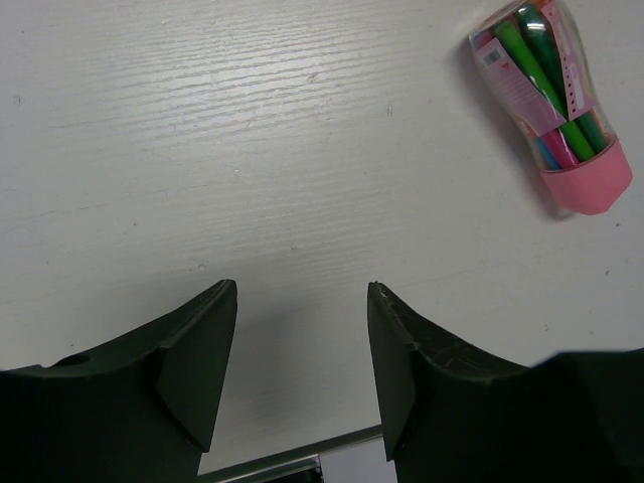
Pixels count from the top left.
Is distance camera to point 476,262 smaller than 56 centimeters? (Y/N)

Y

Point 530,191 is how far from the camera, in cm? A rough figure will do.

26

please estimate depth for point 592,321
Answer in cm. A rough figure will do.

29

